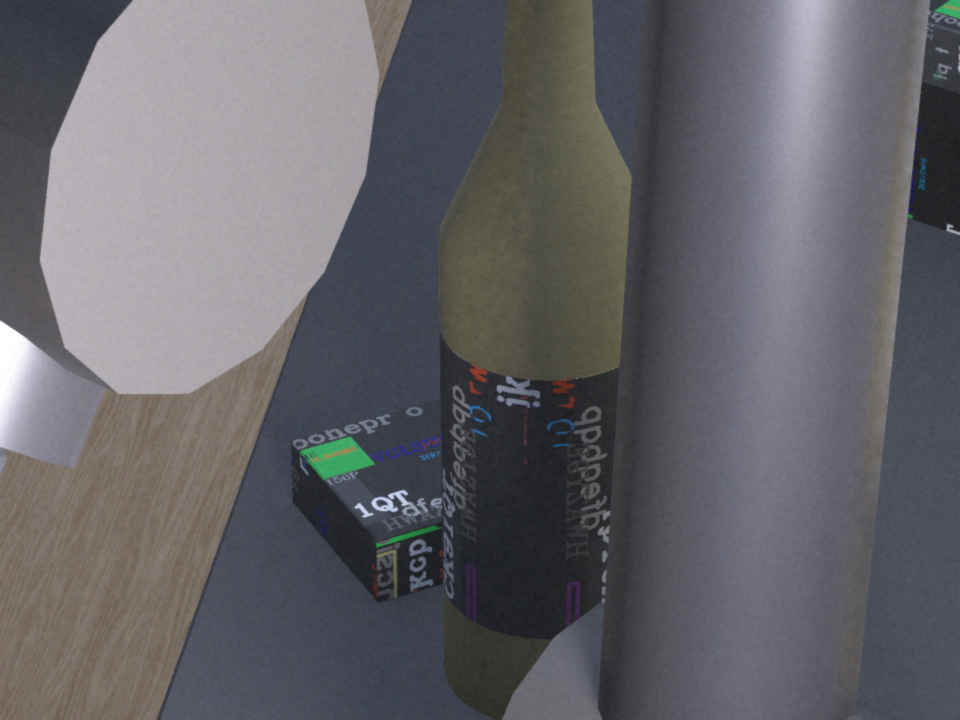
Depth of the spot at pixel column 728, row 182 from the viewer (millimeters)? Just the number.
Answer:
961
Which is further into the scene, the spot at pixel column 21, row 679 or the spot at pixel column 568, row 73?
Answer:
spot at pixel column 21, row 679
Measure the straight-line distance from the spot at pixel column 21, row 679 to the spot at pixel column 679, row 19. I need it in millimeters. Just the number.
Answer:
1853
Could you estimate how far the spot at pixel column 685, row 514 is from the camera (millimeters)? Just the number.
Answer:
1011
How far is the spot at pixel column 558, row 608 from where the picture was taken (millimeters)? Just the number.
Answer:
1312
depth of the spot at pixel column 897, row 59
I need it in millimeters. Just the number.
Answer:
952
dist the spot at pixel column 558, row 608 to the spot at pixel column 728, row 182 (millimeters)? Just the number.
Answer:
379
